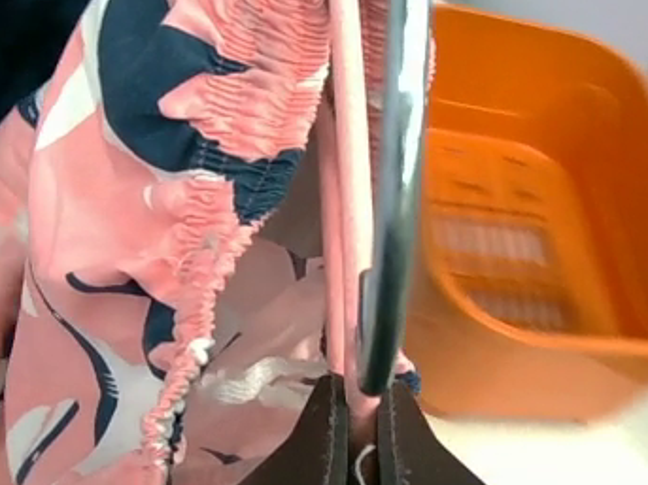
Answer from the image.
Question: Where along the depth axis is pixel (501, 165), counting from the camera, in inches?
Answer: 32.0in.

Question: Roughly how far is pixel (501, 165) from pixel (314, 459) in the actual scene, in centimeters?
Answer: 75.4cm.

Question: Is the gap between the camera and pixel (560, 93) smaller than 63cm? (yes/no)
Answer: No.

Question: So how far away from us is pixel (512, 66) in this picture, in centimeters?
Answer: 78.6cm.

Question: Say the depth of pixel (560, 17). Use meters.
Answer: 0.984m.

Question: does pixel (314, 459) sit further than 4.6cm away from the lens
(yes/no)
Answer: Yes.

